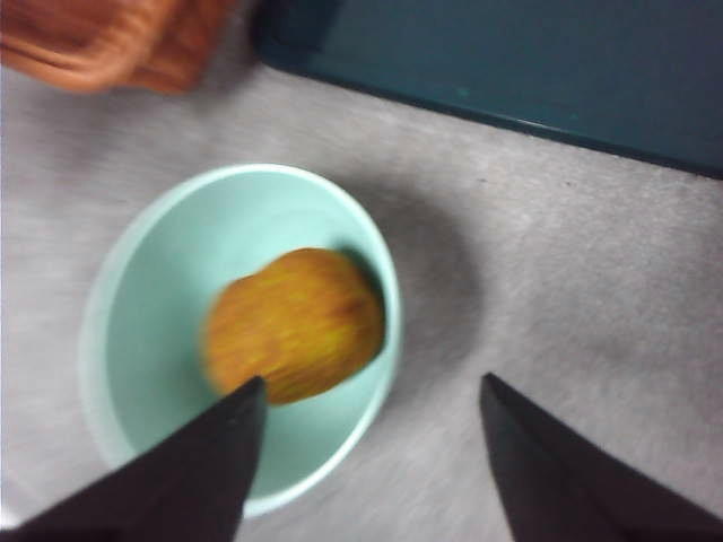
The bowl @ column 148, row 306 lies ahead of the gripper tips, along the gripper axis, by 3.2 in.
The yellowish fruit lies ahead of the gripper tips, along the gripper axis, by 2.2 in.
Measured sideways from the fingers, the position of the bowl is 3.5 in to the left.
